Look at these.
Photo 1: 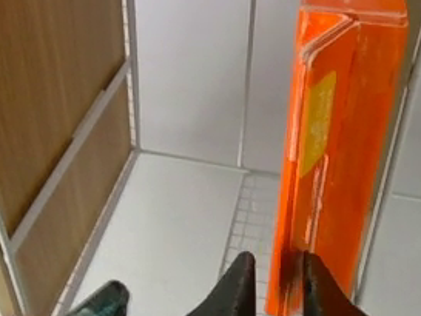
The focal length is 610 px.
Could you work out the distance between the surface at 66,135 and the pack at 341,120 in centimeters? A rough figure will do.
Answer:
about 25 cm
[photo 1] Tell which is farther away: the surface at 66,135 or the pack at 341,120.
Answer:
the surface at 66,135
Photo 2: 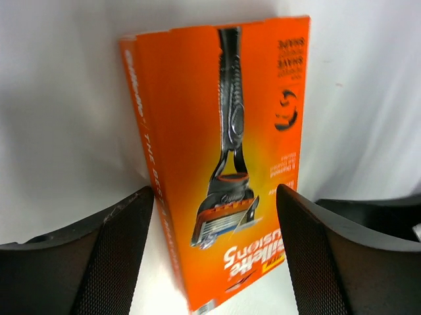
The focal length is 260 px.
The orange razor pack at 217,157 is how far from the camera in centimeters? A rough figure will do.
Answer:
about 14 cm
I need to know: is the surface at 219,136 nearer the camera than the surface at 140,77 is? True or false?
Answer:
false
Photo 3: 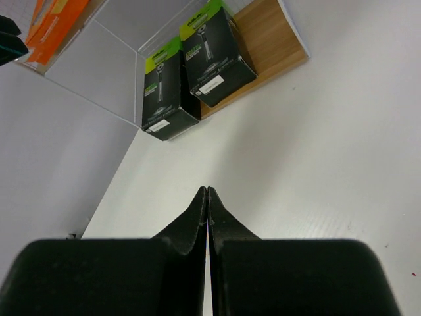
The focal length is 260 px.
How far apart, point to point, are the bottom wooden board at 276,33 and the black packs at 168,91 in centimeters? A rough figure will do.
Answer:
about 21 cm
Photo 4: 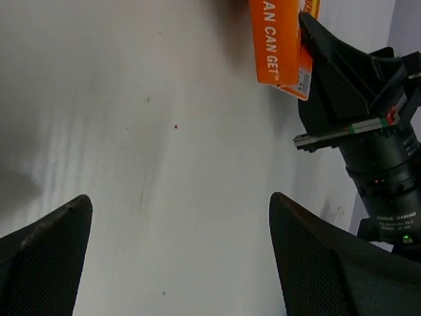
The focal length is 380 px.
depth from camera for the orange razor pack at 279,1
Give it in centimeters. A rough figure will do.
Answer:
about 19 cm
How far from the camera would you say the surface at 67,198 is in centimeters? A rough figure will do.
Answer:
about 16 cm
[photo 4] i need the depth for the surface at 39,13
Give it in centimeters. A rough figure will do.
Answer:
about 13 cm
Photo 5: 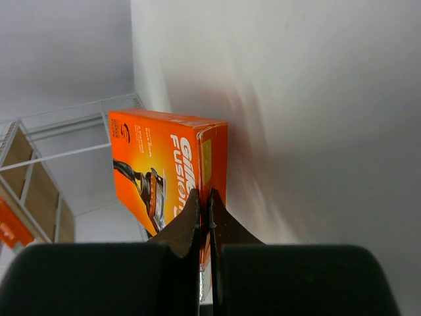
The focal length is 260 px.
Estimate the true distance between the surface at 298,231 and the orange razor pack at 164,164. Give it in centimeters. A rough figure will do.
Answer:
about 9 cm
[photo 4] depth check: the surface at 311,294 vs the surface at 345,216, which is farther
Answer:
the surface at 345,216
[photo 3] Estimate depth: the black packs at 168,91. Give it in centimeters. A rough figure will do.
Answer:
about 46 cm
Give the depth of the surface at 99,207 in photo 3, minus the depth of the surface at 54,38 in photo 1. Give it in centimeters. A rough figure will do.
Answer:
29 cm
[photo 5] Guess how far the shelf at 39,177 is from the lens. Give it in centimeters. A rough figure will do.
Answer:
about 53 cm
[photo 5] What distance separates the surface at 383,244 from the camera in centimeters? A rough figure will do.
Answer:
about 8 cm
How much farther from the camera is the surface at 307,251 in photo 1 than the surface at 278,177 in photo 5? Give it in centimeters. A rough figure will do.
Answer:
2 cm
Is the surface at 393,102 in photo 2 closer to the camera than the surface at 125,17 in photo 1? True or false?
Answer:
true
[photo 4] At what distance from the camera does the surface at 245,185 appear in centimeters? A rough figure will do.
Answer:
about 31 cm
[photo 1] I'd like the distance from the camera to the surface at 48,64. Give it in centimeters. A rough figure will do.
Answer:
about 31 cm
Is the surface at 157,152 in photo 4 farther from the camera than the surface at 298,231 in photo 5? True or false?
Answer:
true
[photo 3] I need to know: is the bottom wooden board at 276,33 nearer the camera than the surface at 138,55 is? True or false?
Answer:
true
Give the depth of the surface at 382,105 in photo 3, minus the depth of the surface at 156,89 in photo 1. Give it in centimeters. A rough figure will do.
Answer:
-25 cm
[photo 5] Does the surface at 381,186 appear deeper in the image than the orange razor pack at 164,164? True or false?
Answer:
false
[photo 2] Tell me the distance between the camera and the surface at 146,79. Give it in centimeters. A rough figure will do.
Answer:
about 10 cm
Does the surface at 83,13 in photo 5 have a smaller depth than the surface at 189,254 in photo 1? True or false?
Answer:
true
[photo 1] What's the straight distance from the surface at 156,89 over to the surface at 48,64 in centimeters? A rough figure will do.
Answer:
about 24 cm
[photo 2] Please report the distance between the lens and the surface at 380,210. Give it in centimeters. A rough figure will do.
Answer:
about 24 cm
